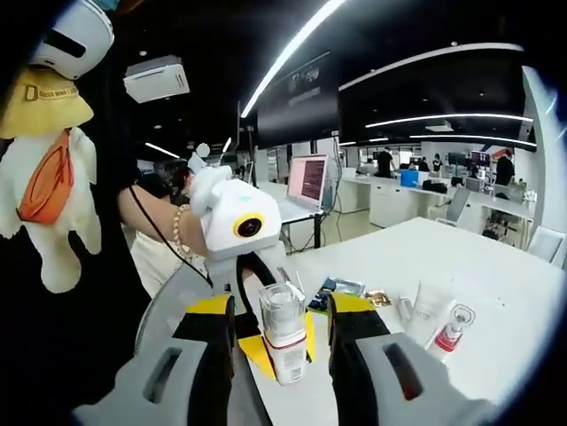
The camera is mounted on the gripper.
1. Give the depth of the point at (146, 322) relative to the camera.
About 0.18 m.
2. the point at (386, 132) or the point at (250, 82) nearer to camera
The point at (250, 82).
3. Which one's nearer, the point at (291, 211) or the point at (368, 212)?
The point at (291, 211).
4. What's the camera depth reading for the point at (384, 72)?
About 2.15 m.
5. Camera distance of the point at (398, 156)?
About 4.62 m.
6. Estimate how far the point at (146, 322) lies from the point at (250, 82) in the physical scene.
About 3.55 m.
